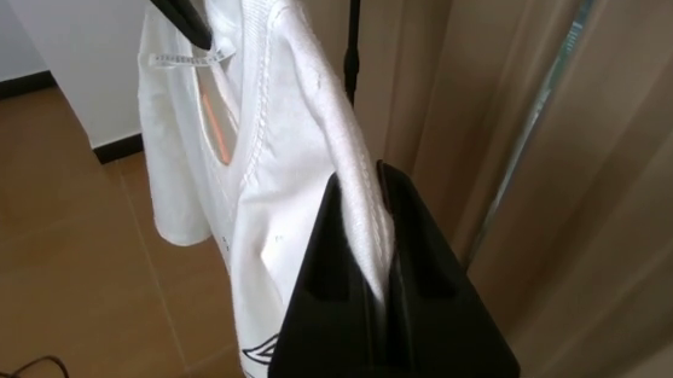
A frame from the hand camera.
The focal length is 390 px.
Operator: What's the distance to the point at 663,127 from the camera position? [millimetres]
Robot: 563 millimetres
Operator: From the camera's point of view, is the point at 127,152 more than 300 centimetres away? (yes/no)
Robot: no
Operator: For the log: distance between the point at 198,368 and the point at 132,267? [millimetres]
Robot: 459 millimetres
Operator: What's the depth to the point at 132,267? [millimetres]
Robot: 1331 millimetres
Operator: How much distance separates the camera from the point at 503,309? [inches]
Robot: 43.5 inches
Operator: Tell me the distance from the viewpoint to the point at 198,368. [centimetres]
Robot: 109.8 centimetres
